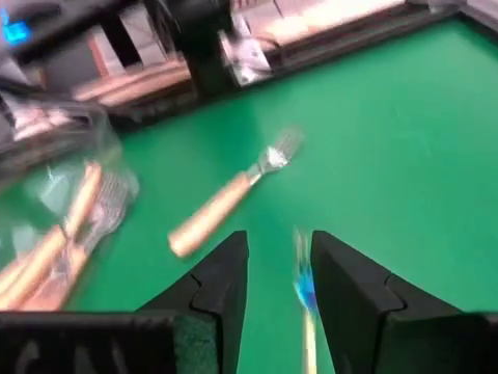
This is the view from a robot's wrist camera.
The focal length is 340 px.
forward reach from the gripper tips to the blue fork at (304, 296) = 15 cm
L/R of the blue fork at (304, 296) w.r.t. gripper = right
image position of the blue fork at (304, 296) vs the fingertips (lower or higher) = lower
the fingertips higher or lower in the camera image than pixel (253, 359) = higher
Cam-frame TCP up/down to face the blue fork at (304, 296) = down
